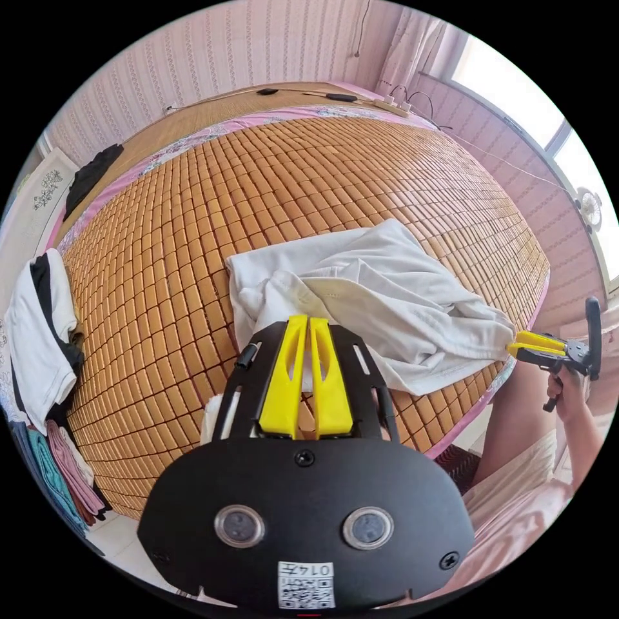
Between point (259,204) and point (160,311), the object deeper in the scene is point (259,204).
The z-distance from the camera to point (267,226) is 0.24 m.
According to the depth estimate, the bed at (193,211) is 0.24 m from the camera.
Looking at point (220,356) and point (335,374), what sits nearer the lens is point (335,374).
